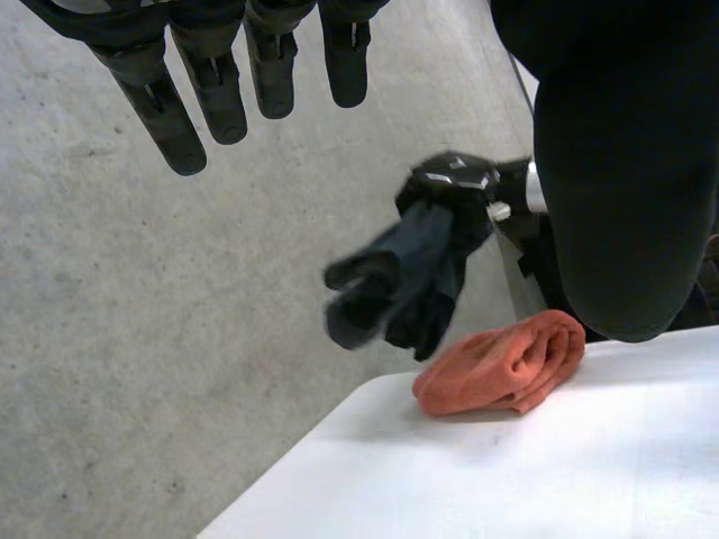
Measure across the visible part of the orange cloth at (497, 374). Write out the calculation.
Real size ≈ 24.4 cm
Edge pixels: (418, 402), (584, 345)
Size in pixels = √((584 − 418)² + (402 − 345)²) = 176 px
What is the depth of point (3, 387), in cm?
50.6
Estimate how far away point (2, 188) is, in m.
0.554
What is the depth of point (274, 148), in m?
0.928
